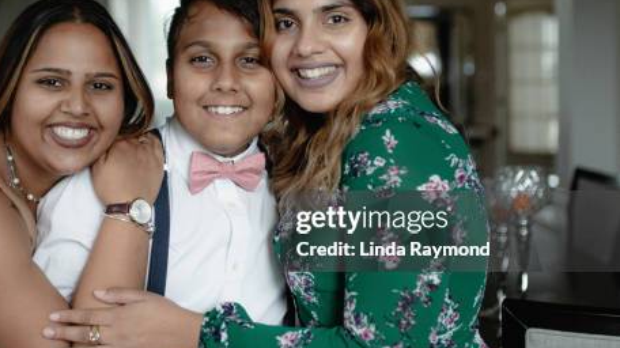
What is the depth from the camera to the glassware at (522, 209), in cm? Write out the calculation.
Edges: (521, 165), (521, 294)
Physical size across the line of sight ≈ 36.0 cm
Size in pixels = 294 - 165 = 129 px
Focal length ≈ 760 px
Distance from the camera = focal length · physical size / size in pixels = 760 · 36.0 / 129 = 212.1 cm
